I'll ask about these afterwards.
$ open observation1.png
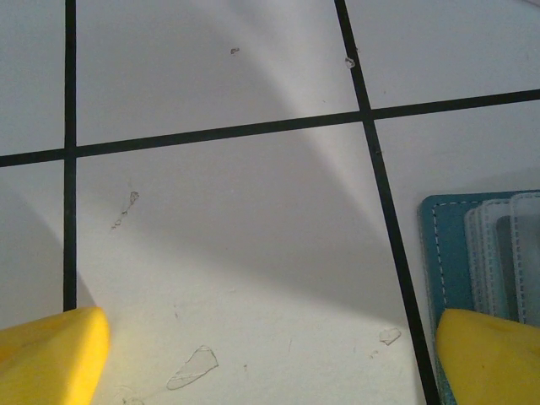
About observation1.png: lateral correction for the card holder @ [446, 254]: right
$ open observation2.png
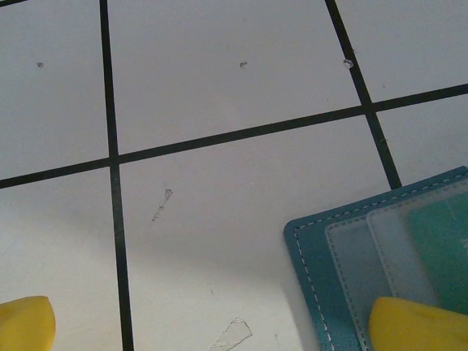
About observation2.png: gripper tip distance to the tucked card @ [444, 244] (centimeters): 7.7
